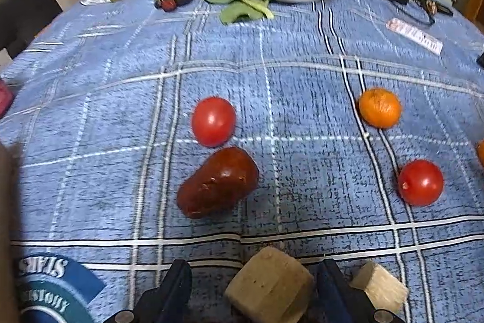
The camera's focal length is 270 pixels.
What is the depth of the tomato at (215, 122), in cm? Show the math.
True size ~ 2.9 cm
Edge pixels: (190, 122), (236, 122)
Size in pixels = 236 - 190 = 46 px
Depth = focal length * true size / size in pixels = 270 * 2.9 / 46 = 17.0 cm
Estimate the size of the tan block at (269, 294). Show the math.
True size ~ 3.2 cm
Edge pixels: (250, 319), (297, 259)
Size in pixels = sqrt((297 - 250)**2 + (319 - 259)**2) = 76 px
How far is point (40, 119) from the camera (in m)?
0.194
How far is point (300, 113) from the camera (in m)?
0.183
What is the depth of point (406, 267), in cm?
13.2
